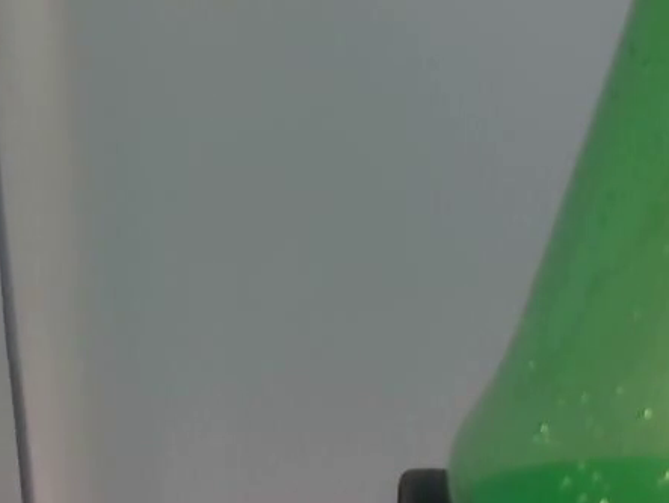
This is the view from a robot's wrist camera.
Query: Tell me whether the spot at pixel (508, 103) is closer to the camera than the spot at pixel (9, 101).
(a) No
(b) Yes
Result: a
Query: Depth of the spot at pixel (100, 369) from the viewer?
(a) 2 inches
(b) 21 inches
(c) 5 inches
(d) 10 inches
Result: d
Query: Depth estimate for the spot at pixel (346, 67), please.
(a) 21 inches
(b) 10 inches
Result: b
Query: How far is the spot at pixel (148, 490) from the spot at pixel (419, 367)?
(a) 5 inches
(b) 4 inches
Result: b
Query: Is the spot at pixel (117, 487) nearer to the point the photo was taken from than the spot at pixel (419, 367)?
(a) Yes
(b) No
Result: a
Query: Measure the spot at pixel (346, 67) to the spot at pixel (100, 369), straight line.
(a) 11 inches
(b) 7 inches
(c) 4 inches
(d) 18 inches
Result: c
